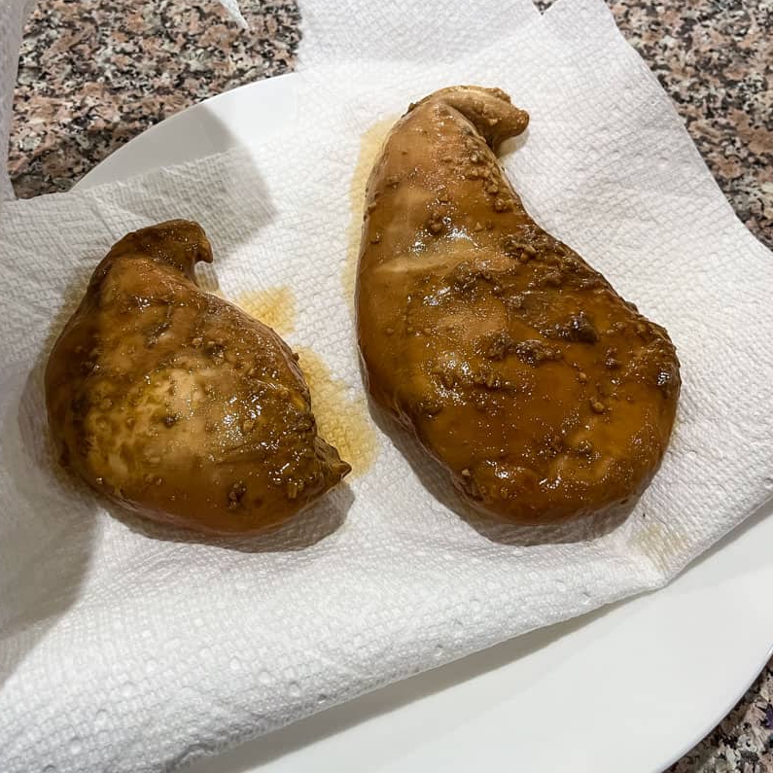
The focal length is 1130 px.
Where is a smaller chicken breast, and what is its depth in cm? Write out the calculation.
Location: (183, 397)
Opposite edges: (92, 277), (281, 522)
Span in the image = √((281 − 92)² + (522 − 277)²) = 309 px
Actual span ≈ 9.6 cm
Depth = focal length × actual span / span in the image = 1130 × 9.6 / 309 = 35.1 cm
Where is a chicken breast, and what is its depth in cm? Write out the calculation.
Location: (503, 328)
Opposite edges: (398, 124), (597, 509)
Span in the image = √((597 − 398)² + (509 − 124)²) = 433 px
Actual span ≈ 14.1 cm
Depth = focal length × actual span / span in the image = 1130 × 14.1 / 433 = 36.8 cm
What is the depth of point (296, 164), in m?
0.424
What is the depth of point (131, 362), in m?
0.354
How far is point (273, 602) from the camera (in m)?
0.336
